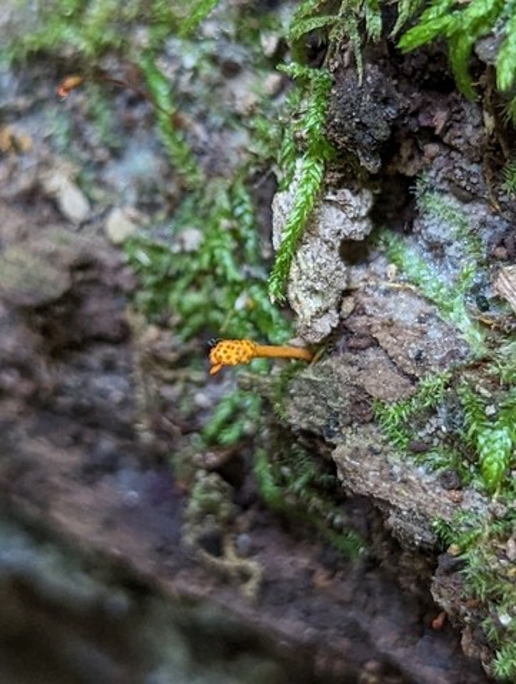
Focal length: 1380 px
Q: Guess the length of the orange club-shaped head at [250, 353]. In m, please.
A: It's about 0.012 meters long.
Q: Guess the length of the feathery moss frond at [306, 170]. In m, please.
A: It's about 0.028 meters long.
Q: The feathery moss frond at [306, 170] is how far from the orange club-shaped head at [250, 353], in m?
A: Just about 0.023 meters.
